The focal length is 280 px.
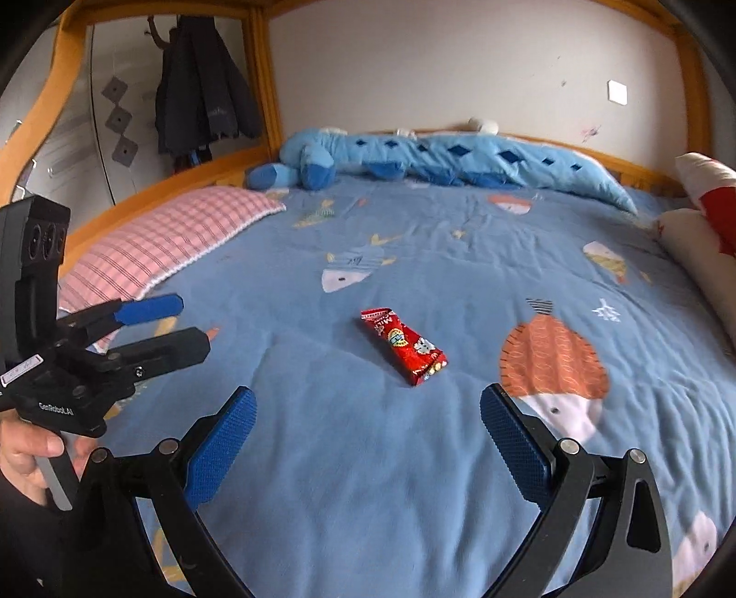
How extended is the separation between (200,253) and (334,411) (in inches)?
20.89

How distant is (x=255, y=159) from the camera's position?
1078 millimetres

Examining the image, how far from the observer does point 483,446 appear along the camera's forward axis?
198mm

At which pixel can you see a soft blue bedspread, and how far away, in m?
[322,460], 0.207 m

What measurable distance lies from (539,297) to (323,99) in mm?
1217

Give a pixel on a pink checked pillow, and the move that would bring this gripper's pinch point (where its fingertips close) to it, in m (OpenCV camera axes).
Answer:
(175, 239), offset (-0.443, -0.196, 0.399)

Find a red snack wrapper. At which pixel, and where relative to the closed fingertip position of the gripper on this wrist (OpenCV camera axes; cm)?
[404,350], offset (3.6, 0.5, 15.1)

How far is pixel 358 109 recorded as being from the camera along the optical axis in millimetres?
996

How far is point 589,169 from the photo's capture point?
64.1cm

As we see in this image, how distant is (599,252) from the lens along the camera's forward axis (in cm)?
45.3

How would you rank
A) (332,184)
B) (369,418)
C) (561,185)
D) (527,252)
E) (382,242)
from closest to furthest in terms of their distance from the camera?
1. (369,418)
2. (527,252)
3. (382,242)
4. (561,185)
5. (332,184)

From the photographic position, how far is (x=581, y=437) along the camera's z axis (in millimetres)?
181

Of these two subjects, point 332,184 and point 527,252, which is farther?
point 332,184

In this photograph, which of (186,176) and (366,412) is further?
(186,176)

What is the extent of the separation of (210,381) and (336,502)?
0.20 meters

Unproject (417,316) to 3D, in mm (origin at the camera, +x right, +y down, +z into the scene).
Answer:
(63, 9, 350)

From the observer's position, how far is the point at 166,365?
104 millimetres

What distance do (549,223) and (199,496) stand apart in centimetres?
76.9

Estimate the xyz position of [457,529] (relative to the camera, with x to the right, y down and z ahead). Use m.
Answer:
(0.064, 0.157, 0.148)

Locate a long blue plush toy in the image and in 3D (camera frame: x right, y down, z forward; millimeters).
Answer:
[437, 157], at (244, -526, 857)

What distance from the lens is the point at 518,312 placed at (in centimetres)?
33.0
